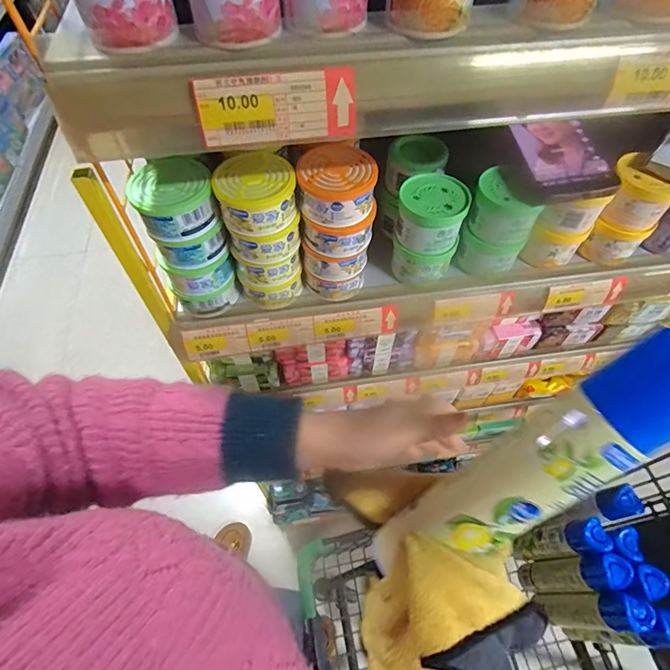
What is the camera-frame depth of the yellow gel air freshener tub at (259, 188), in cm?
36.2
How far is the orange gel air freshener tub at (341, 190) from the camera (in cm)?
37.0
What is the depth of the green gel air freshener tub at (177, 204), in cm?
36.1
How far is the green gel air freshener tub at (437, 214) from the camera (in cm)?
42.0
